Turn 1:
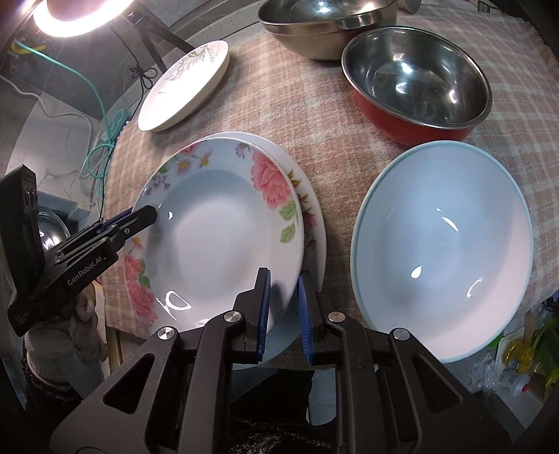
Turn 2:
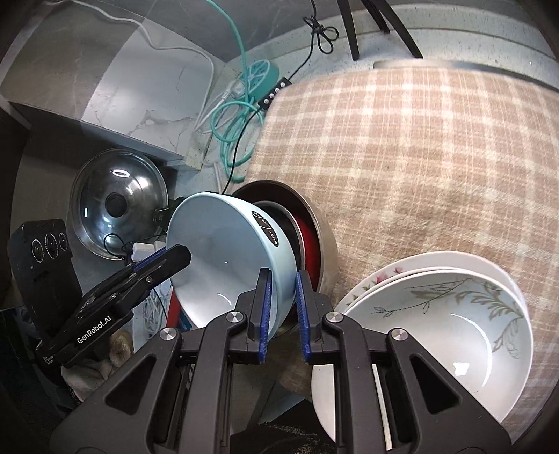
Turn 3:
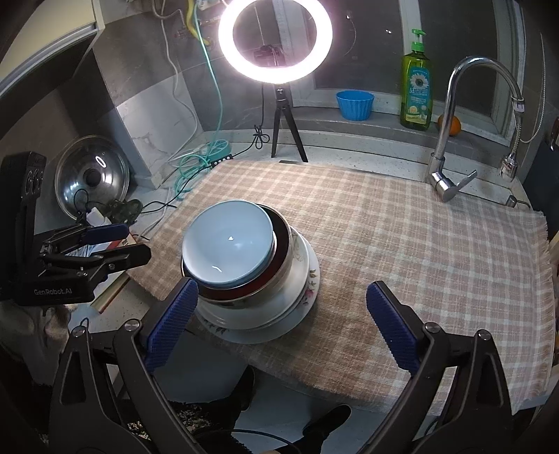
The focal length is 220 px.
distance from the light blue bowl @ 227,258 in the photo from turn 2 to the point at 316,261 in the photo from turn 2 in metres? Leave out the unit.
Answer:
0.068
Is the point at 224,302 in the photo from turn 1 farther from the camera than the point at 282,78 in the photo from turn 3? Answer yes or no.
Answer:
no
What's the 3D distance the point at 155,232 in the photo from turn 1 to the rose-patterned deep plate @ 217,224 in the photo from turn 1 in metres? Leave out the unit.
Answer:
0.073
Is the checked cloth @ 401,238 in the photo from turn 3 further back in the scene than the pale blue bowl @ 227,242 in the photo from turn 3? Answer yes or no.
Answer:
yes
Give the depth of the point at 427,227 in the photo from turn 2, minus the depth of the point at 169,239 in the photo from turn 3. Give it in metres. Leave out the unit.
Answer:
-0.274
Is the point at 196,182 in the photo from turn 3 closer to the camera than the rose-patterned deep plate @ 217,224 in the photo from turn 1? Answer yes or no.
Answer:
no
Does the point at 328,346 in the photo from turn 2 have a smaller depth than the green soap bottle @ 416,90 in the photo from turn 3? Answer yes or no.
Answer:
yes
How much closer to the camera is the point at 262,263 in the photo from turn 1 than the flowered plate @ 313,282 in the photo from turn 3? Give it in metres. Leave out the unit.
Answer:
0.136
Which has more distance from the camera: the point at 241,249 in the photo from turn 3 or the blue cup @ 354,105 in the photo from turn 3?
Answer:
blue cup @ 354,105 in the photo from turn 3
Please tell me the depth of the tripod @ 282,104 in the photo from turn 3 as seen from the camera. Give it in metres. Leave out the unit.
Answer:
0.484
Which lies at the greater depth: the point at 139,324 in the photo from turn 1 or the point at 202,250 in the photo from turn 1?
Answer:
point at 139,324 in the photo from turn 1
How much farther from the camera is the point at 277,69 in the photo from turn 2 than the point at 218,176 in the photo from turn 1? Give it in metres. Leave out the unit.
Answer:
0.197
